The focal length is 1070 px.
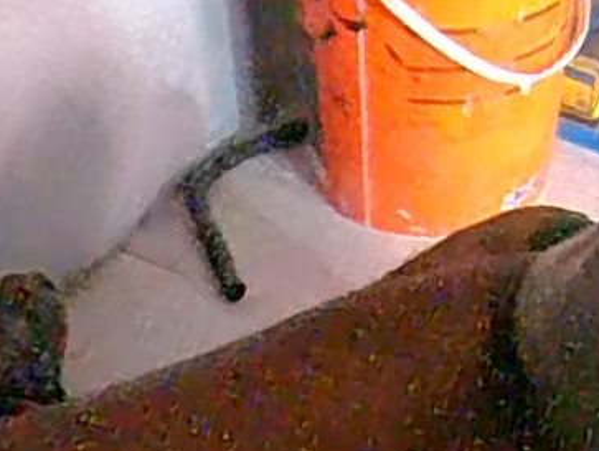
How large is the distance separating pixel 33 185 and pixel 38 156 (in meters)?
0.038

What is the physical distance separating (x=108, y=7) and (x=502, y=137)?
41.0 centimetres

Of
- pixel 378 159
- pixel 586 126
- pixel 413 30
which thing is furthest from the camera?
pixel 586 126

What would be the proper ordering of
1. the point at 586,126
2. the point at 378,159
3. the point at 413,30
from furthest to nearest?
the point at 586,126 → the point at 378,159 → the point at 413,30

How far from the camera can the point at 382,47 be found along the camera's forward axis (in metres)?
0.954

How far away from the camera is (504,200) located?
108.3cm

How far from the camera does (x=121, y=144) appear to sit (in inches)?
45.44

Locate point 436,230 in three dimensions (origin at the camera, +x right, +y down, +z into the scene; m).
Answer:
(0.140, 0.005, 1.096)

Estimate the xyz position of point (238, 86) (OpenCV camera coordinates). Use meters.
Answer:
(-0.064, -0.144, 1.116)

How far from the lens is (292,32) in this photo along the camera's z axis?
1.056 metres

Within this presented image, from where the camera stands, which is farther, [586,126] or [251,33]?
[586,126]

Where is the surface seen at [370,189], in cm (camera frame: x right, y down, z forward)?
(7.0, -3.6, 106.3)

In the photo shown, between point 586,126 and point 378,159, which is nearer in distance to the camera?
point 378,159

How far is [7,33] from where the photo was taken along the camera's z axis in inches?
42.31

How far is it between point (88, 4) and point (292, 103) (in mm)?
229

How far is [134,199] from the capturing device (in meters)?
1.185

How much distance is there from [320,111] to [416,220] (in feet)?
0.493

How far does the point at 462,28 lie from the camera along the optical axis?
37.77 inches

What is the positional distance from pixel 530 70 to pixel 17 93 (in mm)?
519

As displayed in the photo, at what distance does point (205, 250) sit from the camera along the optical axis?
1.057 metres

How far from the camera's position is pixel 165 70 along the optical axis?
1.106 m

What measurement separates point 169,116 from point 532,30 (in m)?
0.391

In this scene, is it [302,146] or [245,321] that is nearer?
[245,321]
